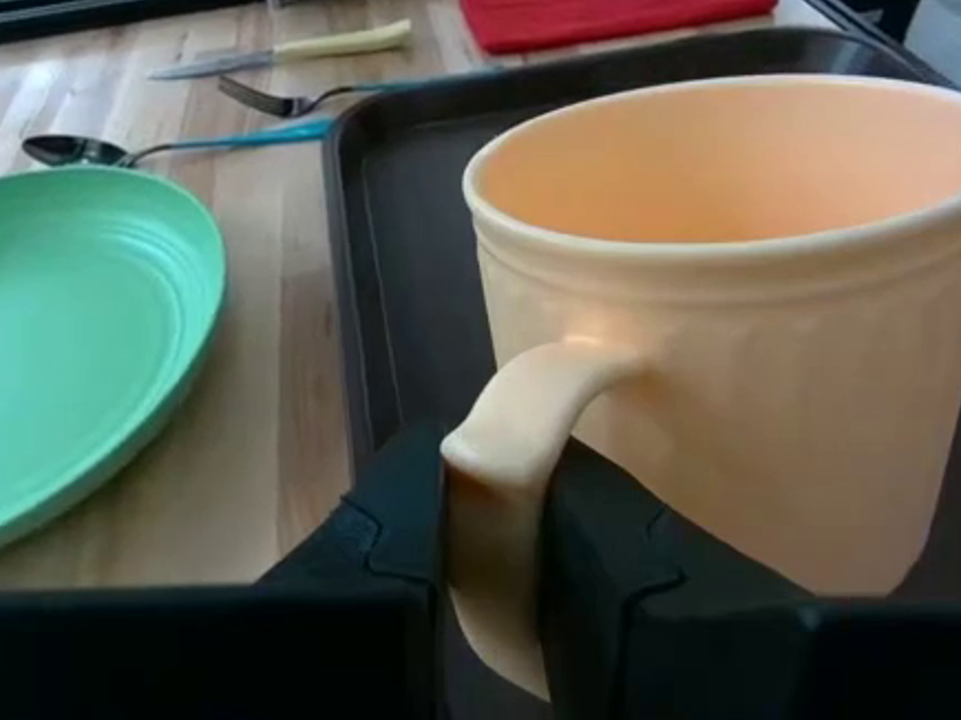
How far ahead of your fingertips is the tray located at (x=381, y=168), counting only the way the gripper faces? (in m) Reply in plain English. Depth-wise, along the approach, the tray located at (x=381, y=168) lies in front of the fingers by 0.358 metres.
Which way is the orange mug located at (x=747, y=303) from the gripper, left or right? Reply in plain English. With the gripper as reference, the orange mug located at (x=747, y=303) sits to the right.
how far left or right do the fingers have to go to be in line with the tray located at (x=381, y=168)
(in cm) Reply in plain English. Measured left/right from the fingertips, the tray located at (x=381, y=168) sits 4.3 centimetres to the left.
